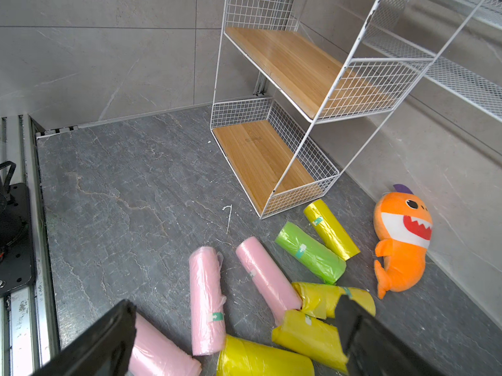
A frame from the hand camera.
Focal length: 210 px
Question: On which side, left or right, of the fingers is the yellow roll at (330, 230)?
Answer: right

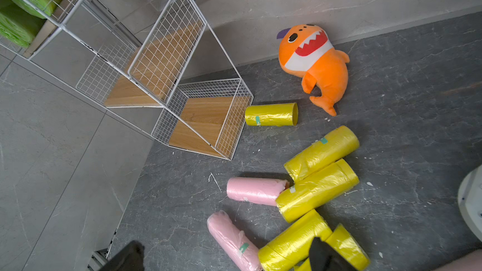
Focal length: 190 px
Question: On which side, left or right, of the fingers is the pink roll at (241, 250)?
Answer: right

